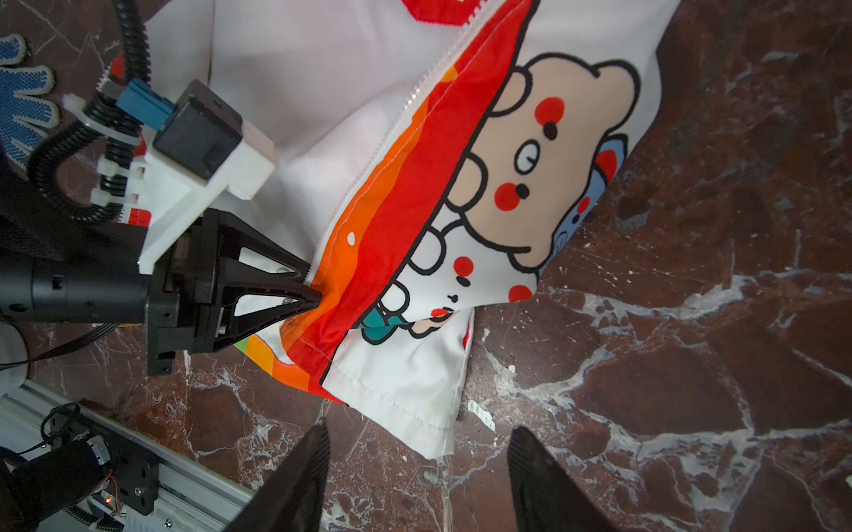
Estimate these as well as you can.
Q1. How far forward until the jaws are level with the white zipper teeth?
A1. About 12.1 cm.

Q2. vertical offset, wrist-cam image, gripper line to the white zipper teeth
A2. Around 10.1 cm up, I think.

Q3. In this wrist-cam shot, is the white zipper teeth right of the fingers?
A3. yes

